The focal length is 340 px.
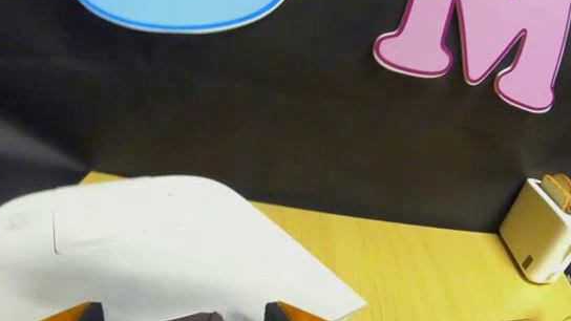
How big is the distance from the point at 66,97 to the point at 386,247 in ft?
2.155

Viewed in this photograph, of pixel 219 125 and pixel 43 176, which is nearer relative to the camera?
pixel 219 125

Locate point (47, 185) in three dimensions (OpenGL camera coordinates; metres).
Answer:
(-0.497, -0.059, -0.579)

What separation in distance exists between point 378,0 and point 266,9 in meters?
0.145

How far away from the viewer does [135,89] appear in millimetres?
443

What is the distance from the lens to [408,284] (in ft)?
1.793

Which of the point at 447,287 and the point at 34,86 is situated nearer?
the point at 34,86

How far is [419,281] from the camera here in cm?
55.6

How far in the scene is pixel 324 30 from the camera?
401mm

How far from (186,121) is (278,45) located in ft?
0.639

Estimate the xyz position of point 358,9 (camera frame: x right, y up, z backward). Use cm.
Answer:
(10.5, 21.0, -38.1)

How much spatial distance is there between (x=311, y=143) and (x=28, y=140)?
0.526m

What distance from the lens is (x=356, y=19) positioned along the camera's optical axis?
0.390m

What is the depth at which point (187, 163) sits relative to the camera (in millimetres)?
561

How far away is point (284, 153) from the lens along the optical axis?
54.9 cm

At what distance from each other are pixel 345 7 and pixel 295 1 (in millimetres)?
64

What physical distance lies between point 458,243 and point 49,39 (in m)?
0.889

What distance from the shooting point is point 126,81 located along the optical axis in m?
0.431

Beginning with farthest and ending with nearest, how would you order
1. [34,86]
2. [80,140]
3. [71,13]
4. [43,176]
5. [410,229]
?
[410,229] > [43,176] > [80,140] > [34,86] > [71,13]

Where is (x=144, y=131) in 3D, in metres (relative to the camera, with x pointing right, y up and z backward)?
(-0.226, 0.055, -0.507)

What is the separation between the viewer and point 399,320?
0.476 meters

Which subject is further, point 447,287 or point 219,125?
point 447,287

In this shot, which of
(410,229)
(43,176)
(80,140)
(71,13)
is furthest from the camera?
(410,229)
